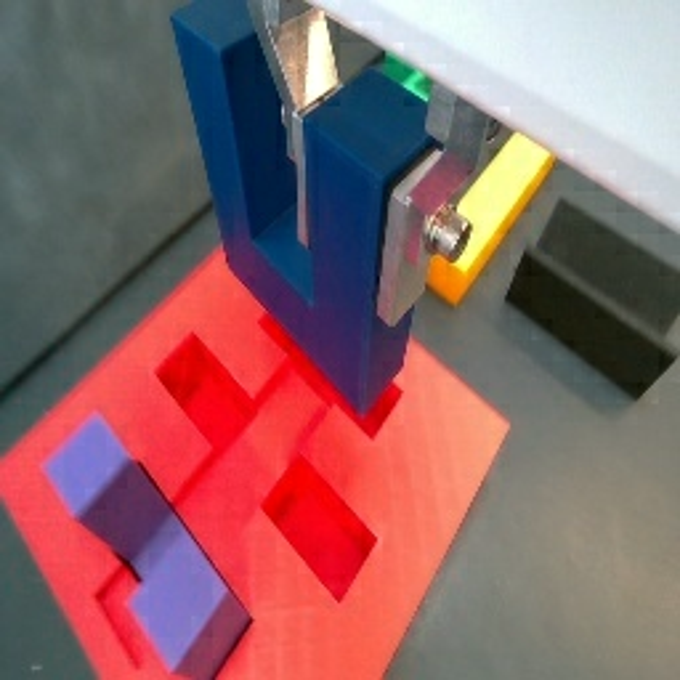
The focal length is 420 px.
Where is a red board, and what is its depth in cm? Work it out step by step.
Pixel: (439, 439)
Opposite edges: (59, 407), (423, 594)
Span in pixels = sqrt((423 - 59)^2 + (594 - 407)^2) = 409 px
True span ≈ 24.1 cm
Distance from the camera = focal length * true span / span in pixels = 420 * 24.1 / 409 = 24.7 cm
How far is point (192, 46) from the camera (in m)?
0.157
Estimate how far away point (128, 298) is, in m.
0.377
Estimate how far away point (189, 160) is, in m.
0.407
